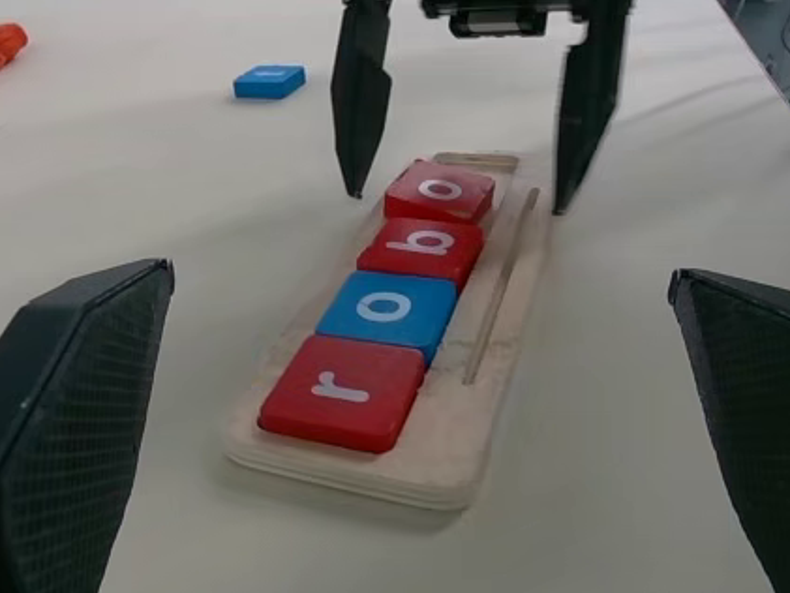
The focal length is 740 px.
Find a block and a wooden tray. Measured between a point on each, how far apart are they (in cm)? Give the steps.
Block: at (344, 391), depth ≈ 16.6 cm
Wooden tray: at (432, 470), depth ≈ 15.1 cm
Difference in the image plane ≈ 2.3 cm
Depth difference = 16.6 - 15.1 = 1.5 cm
Total distance = √(difference in the image plane² + depth difference²) = √(2.3² + 1.5²) = 2.7 cm
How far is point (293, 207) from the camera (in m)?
0.269
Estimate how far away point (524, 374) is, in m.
0.186
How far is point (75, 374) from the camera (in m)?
0.069
